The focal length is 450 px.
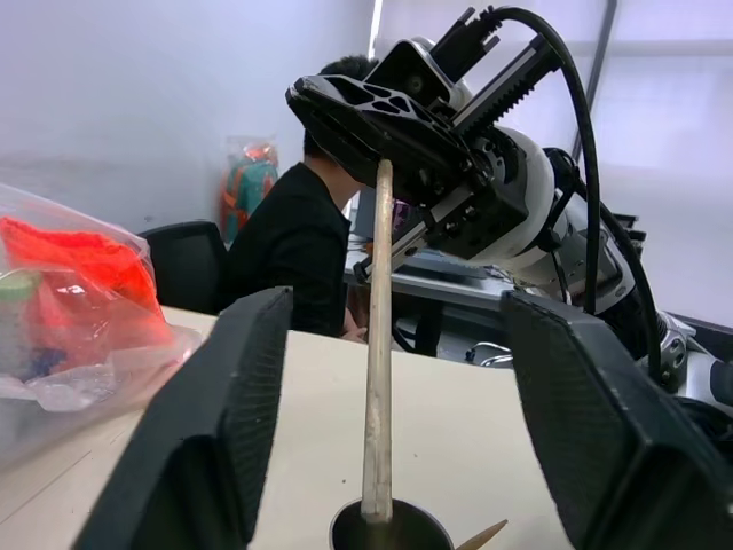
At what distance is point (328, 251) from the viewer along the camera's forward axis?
898 millimetres

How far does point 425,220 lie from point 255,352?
0.15m

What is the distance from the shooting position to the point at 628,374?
0.218 feet

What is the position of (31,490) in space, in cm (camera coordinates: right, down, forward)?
(-24.3, 16.0, 32.7)

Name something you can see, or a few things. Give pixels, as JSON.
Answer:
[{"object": "cup", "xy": [389, 529]}]

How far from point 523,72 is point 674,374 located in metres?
0.23

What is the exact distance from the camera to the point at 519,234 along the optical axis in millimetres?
208

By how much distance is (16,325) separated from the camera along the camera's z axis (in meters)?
0.33

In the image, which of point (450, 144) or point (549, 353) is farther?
point (450, 144)

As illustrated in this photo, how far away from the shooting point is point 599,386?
6.5cm

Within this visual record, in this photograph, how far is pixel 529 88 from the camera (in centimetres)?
19.0

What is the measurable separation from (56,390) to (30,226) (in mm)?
173

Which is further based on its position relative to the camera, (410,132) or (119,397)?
(119,397)

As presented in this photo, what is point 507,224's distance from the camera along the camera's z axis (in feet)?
0.66

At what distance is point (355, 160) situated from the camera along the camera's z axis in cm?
16.3

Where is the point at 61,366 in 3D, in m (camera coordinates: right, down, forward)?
(-0.247, 0.076, 0.366)

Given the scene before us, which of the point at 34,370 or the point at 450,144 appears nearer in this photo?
the point at 450,144

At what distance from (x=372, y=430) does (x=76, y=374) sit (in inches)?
14.87
